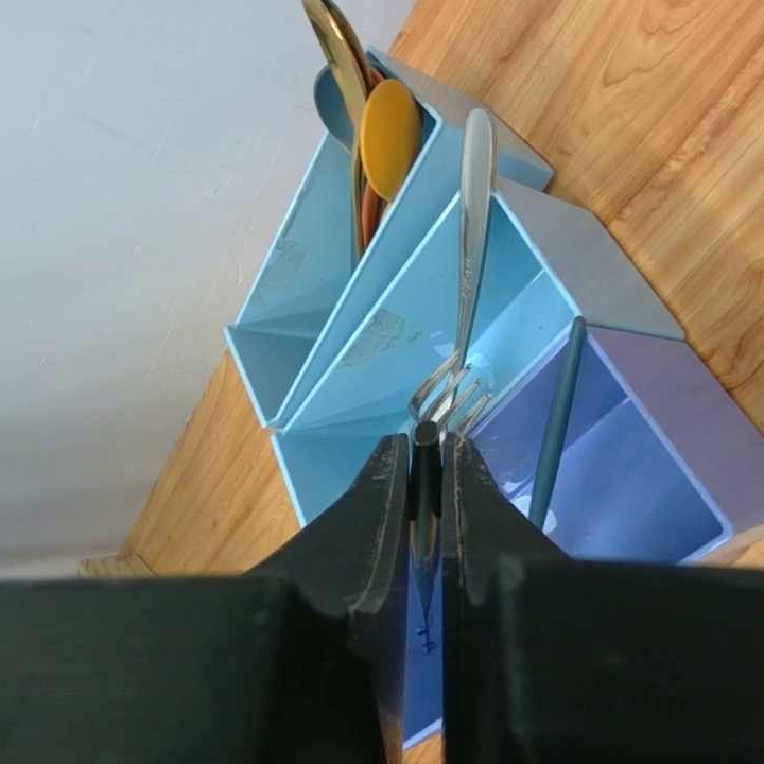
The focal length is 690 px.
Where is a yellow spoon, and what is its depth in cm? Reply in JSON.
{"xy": [391, 120], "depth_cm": 25.9}
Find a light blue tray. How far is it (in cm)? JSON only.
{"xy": [310, 300], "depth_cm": 38.4}
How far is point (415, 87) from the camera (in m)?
0.278
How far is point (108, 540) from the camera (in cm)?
66.5
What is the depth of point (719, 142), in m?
0.253
